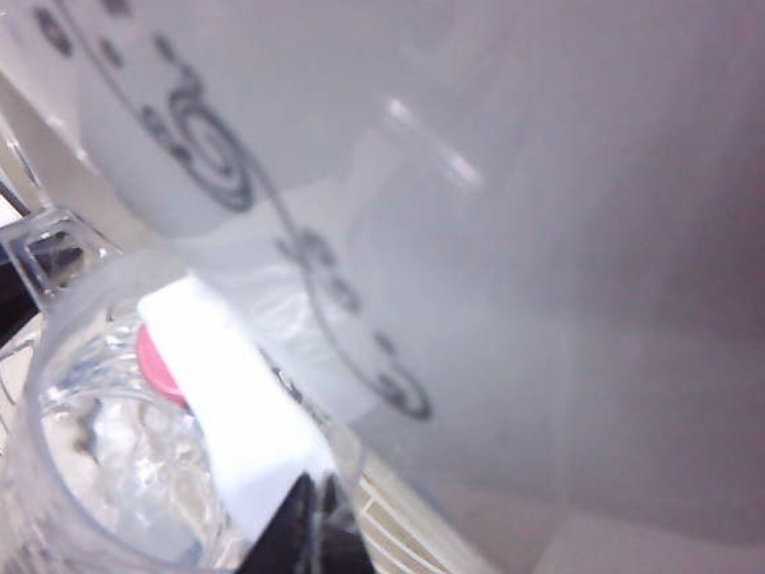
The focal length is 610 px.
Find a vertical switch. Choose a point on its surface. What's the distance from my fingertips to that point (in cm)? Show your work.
Where the fingertips would meet: pixel (311, 487), depth ≈ 9.6 cm
Vertical switch: pixel (220, 393), depth ≈ 9.6 cm
Ahead = object depth - fingertip depth = 9.6 - 9.6 = 0.0 cm
Right of the fingertips ≈ -1.4 cm
Down from the fingertips ≈ -1.5 cm
Distance = √(ahead² + right² + down²) = √(0.0² + (-1.4)² + (-1.5)²) = 2.1 cm
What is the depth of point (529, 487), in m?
0.06
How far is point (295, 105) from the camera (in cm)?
4.4
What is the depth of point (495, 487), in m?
0.07
